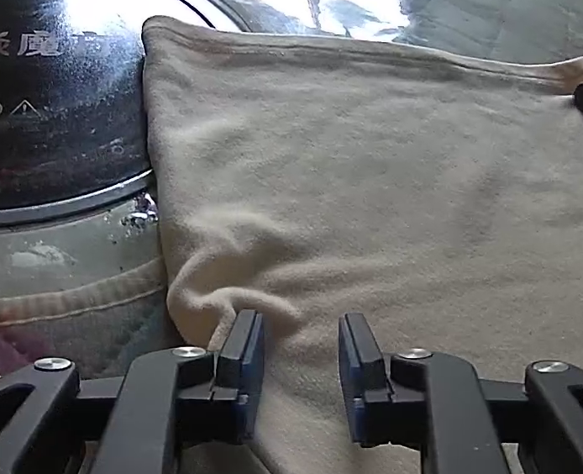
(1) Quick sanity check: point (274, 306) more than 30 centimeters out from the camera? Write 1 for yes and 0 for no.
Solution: 0
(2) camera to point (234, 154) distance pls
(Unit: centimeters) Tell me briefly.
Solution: Point (234, 154) lies at roughly 23.3 centimeters from the camera.
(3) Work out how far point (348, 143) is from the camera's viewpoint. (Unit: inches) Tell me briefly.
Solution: The distance from the camera to point (348, 143) is 10.1 inches.
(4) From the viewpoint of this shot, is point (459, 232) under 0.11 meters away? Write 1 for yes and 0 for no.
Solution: 0
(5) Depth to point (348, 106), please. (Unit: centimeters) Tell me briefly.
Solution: From the lens, point (348, 106) is about 27.6 centimeters away.
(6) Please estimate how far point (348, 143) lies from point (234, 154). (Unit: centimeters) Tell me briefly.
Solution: Between point (348, 143) and point (234, 154), the distance is 5.1 centimeters.
